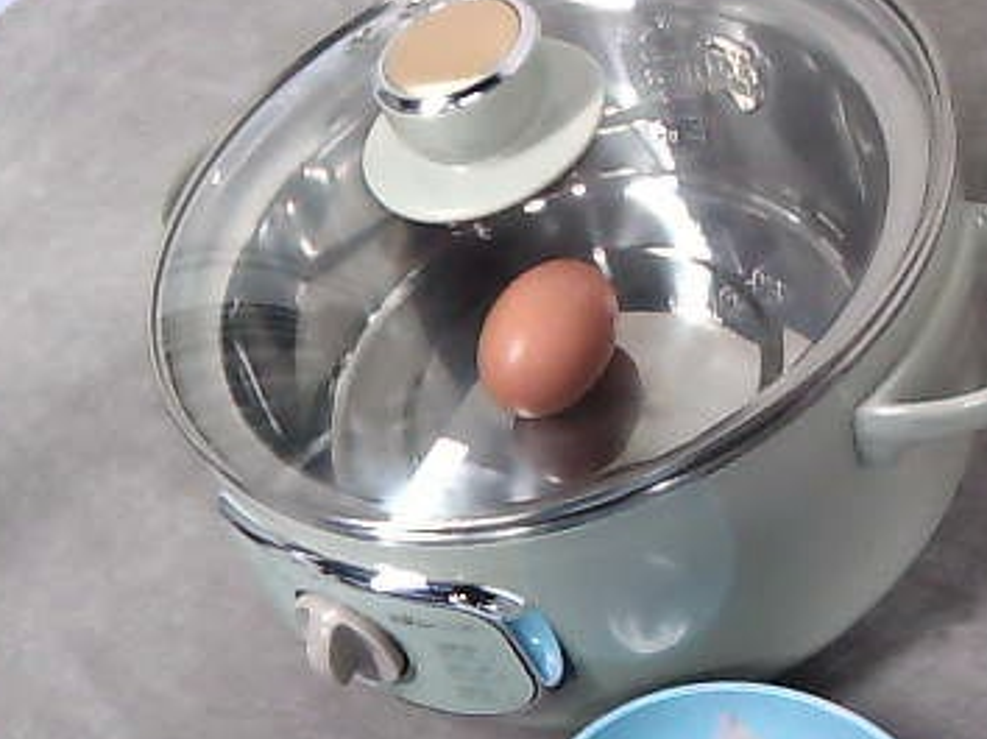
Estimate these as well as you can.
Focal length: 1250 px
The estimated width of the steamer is 9.2 in.
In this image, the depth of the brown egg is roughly 16.0 in.
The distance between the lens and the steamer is 12.7 in.
